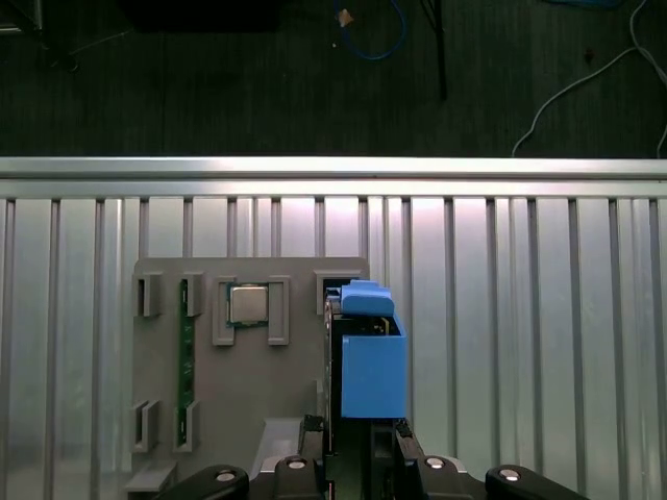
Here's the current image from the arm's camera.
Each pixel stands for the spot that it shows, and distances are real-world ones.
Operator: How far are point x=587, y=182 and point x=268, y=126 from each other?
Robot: 967 millimetres
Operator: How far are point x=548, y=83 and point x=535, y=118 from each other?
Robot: 119 millimetres
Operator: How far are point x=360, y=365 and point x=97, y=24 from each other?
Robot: 1466 millimetres
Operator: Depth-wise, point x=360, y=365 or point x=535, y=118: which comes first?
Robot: point x=360, y=365
